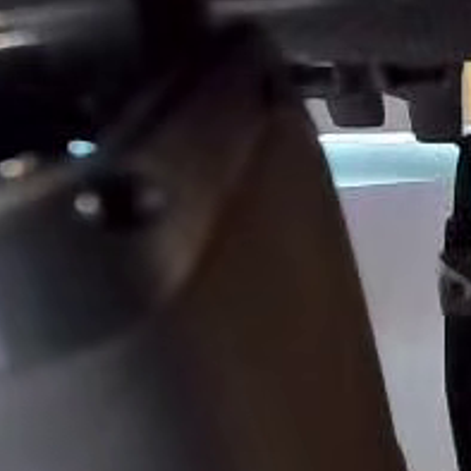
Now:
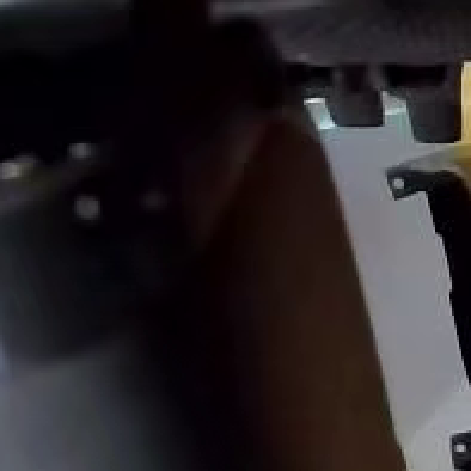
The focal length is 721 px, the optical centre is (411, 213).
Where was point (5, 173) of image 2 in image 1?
on the gripper
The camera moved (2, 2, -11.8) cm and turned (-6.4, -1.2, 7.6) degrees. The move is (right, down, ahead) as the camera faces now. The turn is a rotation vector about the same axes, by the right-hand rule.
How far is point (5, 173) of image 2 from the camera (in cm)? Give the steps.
Match in image 1: it moves with the camera, so can't triangulate
Estimated depth ≈ 4.6 cm
